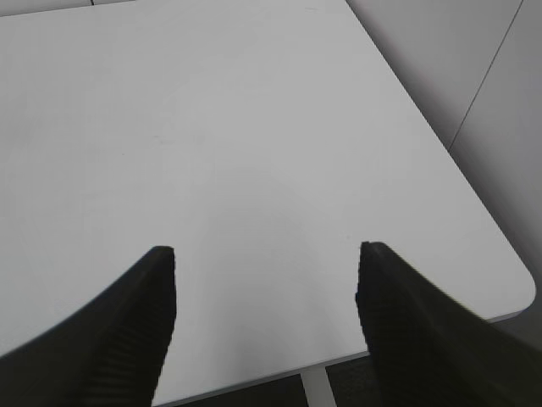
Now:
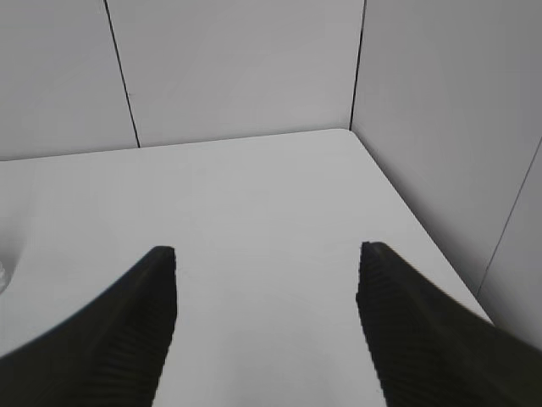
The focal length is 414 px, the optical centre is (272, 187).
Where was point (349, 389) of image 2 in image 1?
[321, 238]
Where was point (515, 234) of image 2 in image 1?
[494, 85]
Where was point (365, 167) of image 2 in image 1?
[344, 23]
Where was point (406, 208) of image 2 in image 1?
[385, 66]
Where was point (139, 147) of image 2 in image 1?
[92, 4]
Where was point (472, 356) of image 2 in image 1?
on the gripper
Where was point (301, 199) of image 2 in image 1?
[275, 60]
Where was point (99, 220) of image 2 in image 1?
[57, 86]
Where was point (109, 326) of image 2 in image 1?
on the gripper
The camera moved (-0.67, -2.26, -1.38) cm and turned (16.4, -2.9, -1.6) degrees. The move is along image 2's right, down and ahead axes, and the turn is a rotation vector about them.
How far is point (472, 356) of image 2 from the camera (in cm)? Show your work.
Match in image 1: it moves with the camera, so can't triangulate
Depth by eye ≈ 6.7 cm
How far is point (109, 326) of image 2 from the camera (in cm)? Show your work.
Match in image 1: it moves with the camera, so can't triangulate
Depth by eye ≈ 7.8 cm
